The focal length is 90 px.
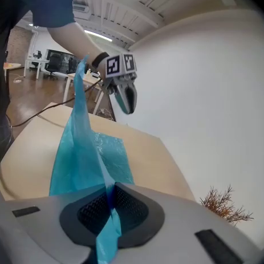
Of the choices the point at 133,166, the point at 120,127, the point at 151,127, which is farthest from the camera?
the point at 151,127

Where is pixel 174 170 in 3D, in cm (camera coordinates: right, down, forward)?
(33.5, 28.8, 60.5)

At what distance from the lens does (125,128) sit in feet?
2.207

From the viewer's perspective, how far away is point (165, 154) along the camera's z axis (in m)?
0.713

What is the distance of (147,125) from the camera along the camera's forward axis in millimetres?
1211

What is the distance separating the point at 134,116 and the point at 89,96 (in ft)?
8.378

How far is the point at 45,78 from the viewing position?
7.965ft

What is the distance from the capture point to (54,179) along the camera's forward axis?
0.535 feet

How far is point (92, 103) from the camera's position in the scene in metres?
2.678

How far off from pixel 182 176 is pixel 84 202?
0.773 meters

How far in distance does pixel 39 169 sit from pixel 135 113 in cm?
153.4

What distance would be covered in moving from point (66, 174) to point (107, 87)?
321mm

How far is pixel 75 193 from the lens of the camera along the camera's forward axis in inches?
2.30

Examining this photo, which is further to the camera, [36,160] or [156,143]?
[156,143]

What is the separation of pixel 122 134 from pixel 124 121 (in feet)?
4.403

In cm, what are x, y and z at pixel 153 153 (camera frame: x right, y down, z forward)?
(15.4, 15.4, 61.1)

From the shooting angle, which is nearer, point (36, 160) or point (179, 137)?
point (36, 160)

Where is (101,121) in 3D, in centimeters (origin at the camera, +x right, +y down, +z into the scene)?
(-20.8, -7.6, 55.8)

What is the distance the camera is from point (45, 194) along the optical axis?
0.389ft

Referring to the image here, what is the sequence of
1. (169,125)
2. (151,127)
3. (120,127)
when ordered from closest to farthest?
1. (120,127)
2. (169,125)
3. (151,127)

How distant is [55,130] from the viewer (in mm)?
288

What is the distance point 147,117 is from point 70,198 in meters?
1.282

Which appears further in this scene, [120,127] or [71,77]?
[71,77]
